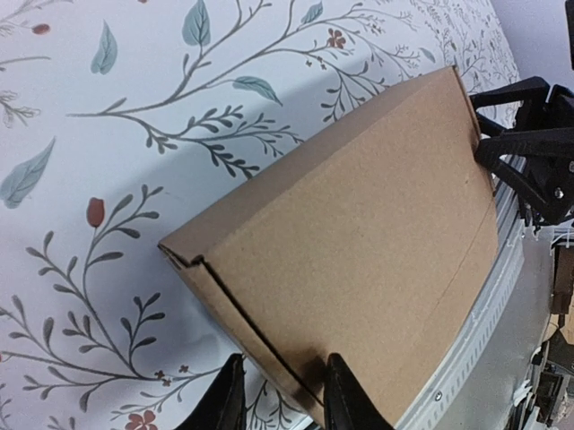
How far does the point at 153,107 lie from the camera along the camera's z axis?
114mm

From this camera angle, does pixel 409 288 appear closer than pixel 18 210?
No

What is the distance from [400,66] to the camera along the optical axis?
0.202 metres

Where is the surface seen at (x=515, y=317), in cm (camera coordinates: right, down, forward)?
(35.7, 16.5, 36.0)

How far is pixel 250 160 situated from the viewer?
0.450ft

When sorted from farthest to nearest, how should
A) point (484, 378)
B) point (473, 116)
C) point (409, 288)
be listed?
point (484, 378)
point (473, 116)
point (409, 288)

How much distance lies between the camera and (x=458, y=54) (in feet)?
0.872

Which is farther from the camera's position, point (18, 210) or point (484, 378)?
point (484, 378)

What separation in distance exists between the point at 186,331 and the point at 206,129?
8.7cm

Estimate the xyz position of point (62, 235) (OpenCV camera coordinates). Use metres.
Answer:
(-0.084, 0.009, 0.095)

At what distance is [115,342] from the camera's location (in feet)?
0.339

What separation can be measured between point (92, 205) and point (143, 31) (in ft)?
0.257

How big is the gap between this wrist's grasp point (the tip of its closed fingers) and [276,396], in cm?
6.8

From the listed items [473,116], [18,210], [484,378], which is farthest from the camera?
[484,378]

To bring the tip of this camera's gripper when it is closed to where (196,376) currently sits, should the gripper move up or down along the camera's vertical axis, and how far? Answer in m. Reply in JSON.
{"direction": "down", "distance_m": 0.023}

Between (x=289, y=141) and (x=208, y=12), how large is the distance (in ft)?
0.257

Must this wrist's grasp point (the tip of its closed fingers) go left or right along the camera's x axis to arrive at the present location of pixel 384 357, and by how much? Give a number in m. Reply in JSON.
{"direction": "right", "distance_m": 0.040}

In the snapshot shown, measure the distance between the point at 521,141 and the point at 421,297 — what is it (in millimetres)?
107

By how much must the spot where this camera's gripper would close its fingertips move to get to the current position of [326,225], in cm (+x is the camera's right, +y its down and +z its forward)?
(1.3, -4.8, 0.2)

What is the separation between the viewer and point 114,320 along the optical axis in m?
0.104

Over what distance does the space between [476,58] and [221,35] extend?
0.335m

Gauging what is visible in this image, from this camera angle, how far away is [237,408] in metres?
0.079

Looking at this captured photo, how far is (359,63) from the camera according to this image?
17.7 centimetres

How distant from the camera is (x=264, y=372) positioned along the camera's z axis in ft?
0.273

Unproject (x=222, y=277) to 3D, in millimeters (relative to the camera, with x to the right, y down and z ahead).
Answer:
(-16, 17, 76)

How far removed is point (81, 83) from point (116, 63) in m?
0.017

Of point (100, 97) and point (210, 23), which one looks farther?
point (210, 23)
